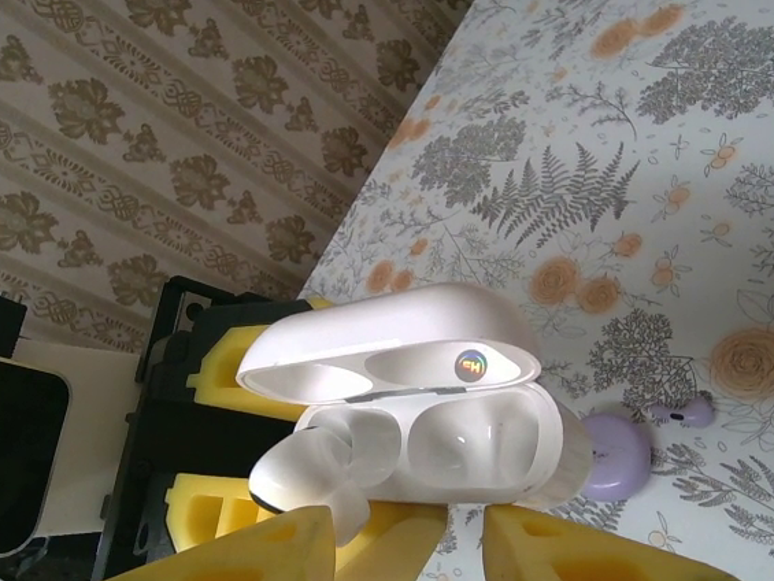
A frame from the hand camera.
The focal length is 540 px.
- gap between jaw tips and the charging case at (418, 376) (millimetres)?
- 27 millimetres
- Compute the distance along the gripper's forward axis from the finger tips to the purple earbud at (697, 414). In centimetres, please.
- 16.0 centimetres
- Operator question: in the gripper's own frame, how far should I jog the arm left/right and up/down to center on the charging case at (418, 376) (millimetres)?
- 2 millimetres to the right / 23 millimetres up
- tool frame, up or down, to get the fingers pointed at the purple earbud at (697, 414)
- down
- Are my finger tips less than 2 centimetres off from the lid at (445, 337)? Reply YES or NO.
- NO
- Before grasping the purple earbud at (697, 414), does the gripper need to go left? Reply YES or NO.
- NO
